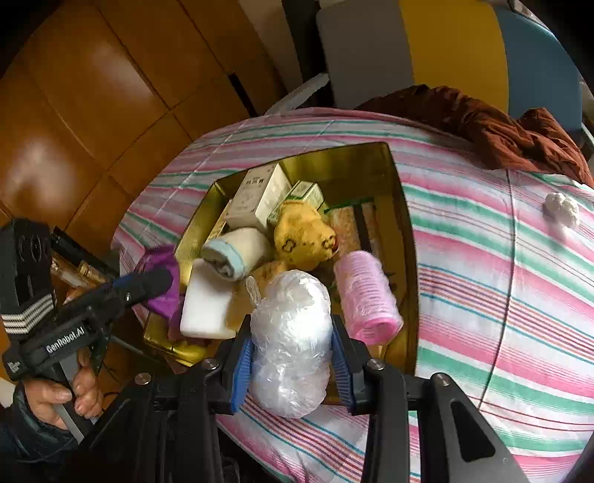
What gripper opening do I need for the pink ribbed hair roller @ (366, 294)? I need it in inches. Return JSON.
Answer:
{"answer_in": 1.4}
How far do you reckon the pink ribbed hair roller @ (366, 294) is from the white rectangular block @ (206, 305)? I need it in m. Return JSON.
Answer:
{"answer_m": 0.160}
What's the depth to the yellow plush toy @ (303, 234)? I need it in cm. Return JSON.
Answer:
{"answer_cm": 19.9}
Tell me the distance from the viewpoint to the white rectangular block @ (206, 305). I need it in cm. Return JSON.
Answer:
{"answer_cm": 22.2}
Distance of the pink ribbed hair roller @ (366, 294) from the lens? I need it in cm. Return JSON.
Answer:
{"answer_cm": 14.0}
